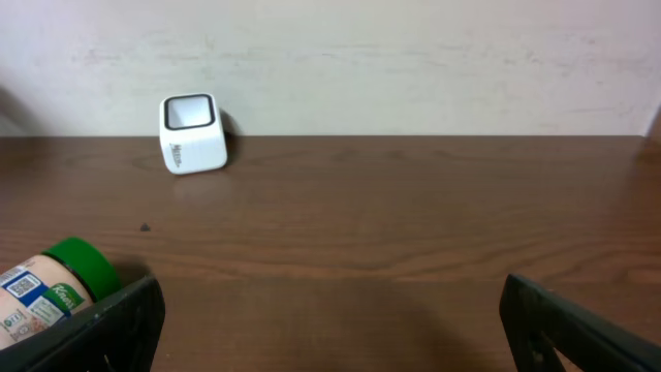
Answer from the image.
[INFO] end effector lateral offset to the barcode @ column 28, row 282: Left 205 millimeters.
[INFO] gap fingertips the jar: 241 millimeters.
[INFO] estimated depth of the barcode @ column 28, row 282: 227 millimeters.
